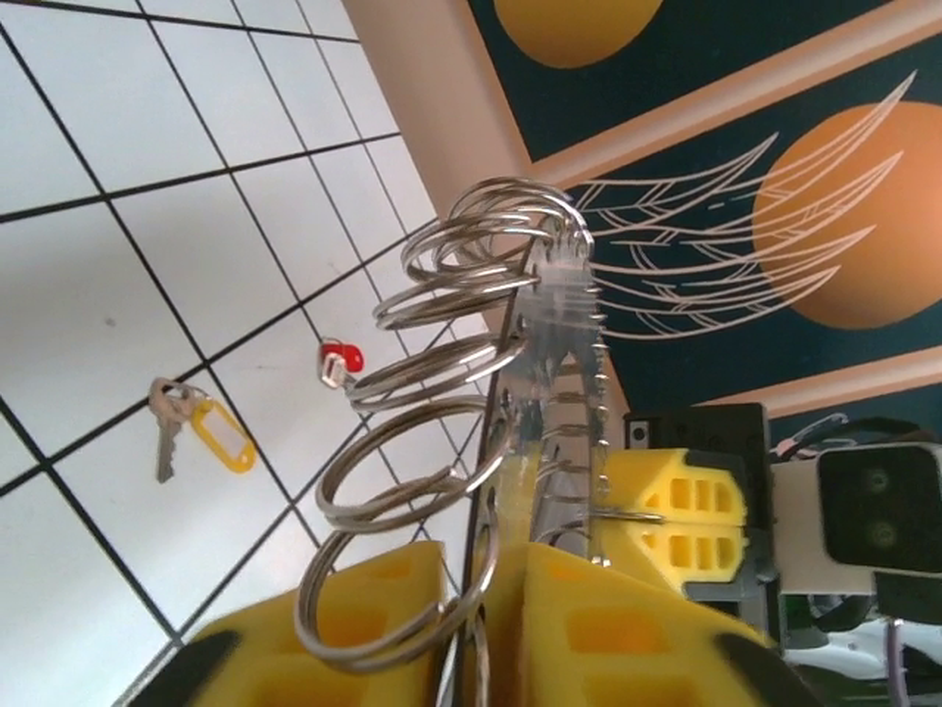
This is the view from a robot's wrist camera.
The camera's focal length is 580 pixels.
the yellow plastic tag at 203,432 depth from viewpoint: 313 millimeters
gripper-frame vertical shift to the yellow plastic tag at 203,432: 103 millimeters down
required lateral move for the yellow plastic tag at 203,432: Left
